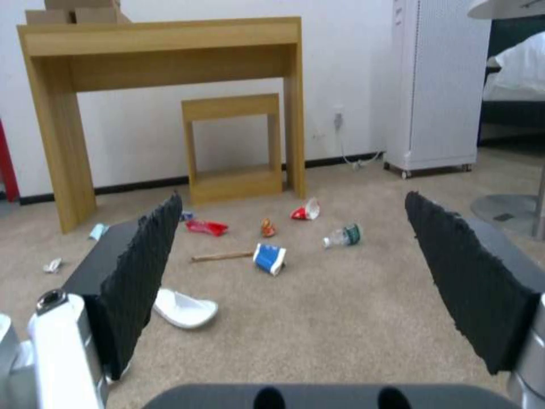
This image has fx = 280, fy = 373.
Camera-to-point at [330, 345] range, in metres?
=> Roughly 0.73 metres from the viewpoint.
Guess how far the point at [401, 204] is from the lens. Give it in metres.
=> It's about 1.52 metres away.
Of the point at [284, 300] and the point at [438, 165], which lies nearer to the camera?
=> The point at [284, 300] is closer.
